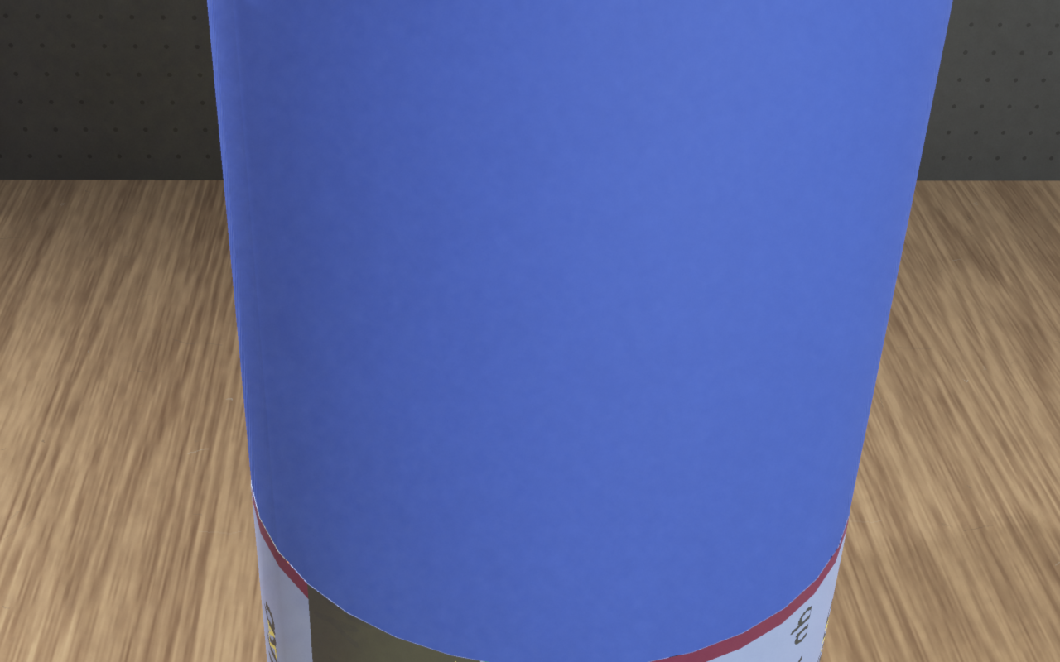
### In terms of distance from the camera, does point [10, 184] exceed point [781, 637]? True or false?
true

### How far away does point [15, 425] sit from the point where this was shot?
around 0.467 meters

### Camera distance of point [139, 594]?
around 0.403 meters

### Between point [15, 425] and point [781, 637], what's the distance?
around 0.344 meters

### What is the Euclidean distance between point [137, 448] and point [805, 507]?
around 0.325 meters

